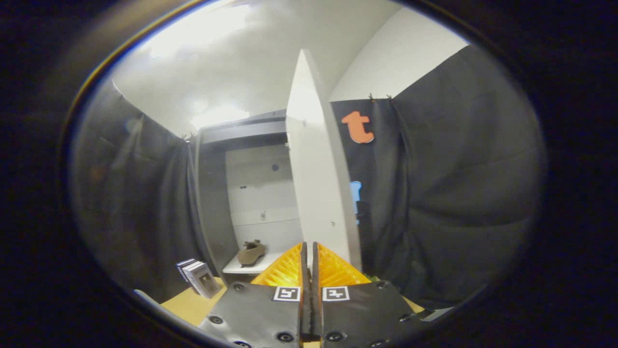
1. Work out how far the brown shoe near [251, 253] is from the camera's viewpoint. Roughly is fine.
It's roughly 48 cm from the lens.
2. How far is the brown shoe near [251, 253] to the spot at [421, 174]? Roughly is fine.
Around 98 cm.
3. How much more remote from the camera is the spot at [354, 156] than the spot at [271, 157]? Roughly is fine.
It's 14 cm deeper.
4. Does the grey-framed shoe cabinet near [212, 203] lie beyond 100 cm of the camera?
no
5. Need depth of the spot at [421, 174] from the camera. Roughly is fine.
Close to 79 cm.
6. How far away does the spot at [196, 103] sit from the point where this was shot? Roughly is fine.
The depth is 153 cm.
